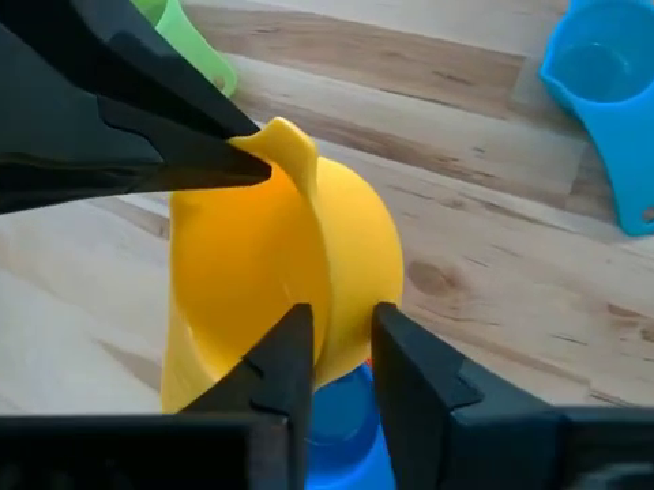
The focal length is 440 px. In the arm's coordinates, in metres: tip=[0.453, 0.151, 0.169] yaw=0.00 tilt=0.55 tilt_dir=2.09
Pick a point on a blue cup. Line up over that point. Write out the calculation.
Blue cup: pixel (606, 74)
Spot straight below the gripper: (344, 321)
Offset right in the image ≈ 0.121 m
Offset up in the image ≈ 0.134 m
Image right, in the arm's axes = (cos(yaw), sin(yaw)) = (cos(0.00), sin(0.00)) = (1.000, 0.000)
Image up, in the arm's axes = (-sin(yaw), cos(yaw)) = (0.000, 1.000)
Move = offset right * image right + offset up * image up = 0.121 * (1.000, 0.000) + 0.134 * (0.000, 1.000) = (0.121, 0.134) m
New position = tip + move = (0.453, 0.151) + (0.121, 0.134) = (0.574, 0.285) m
Length of the move = sqrt(0.121^2 + 0.134^2) = 0.181 m
Lined up to begin with (within 0.02 m)? 0.181 >= 0.02, so no
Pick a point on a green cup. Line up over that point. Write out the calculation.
Green cup: pixel (191, 45)
Spot straight below the gripper: (344, 321)
Offset right in the image ≈ -0.136 m
Offset up in the image ≈ 0.179 m
Image right, in the arm's axes = (cos(yaw), sin(yaw)) = (cos(0.00), sin(0.00)) = (1.000, 0.000)
Image up, in the arm's axes = (-sin(yaw), cos(yaw)) = (0.000, 1.000)
Move = offset right * image right + offset up * image up = -0.136 * (1.000, 0.000) + 0.179 * (0.000, 1.000) = (-0.136, 0.179) m
New position = tip + move = (0.453, 0.151) + (-0.136, 0.179) = (0.317, 0.330) m
Length of the move = sqrt((-0.136)^2 + 0.179^2) = 0.225 m
Lined up to begin with (within 0.02 m)? 0.225 >= 0.02, so no
